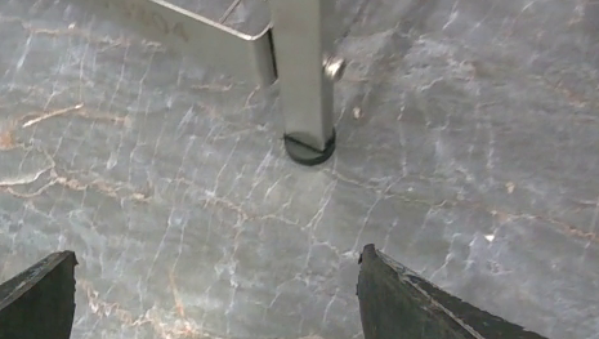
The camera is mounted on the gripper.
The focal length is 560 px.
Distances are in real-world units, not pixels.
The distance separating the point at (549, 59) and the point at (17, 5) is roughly 287 mm.
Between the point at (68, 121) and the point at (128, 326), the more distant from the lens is the point at (68, 121).
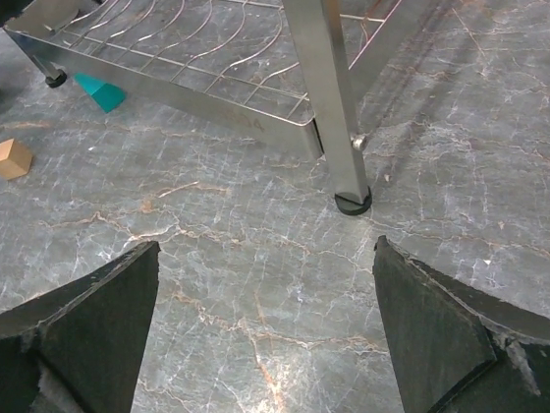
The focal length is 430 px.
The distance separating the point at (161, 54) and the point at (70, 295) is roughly 391 mm.
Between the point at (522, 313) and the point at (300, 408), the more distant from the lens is the point at (300, 408).
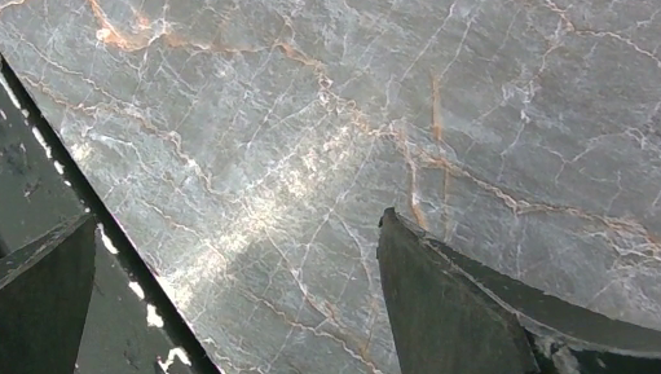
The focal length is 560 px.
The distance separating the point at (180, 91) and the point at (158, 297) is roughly 77 mm.
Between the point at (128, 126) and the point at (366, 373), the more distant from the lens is the point at (128, 126).
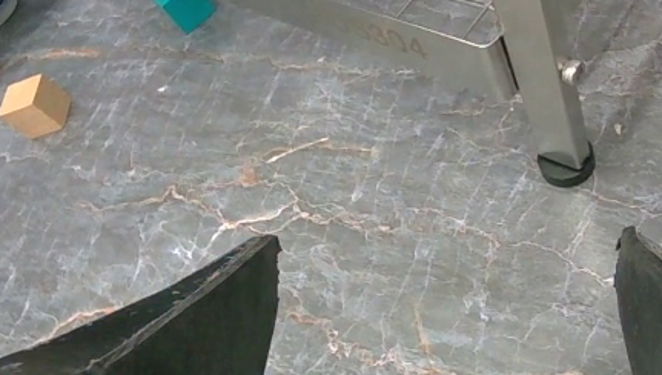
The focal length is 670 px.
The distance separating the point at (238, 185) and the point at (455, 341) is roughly 146 mm.
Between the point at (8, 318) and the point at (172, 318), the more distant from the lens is the point at (8, 318).
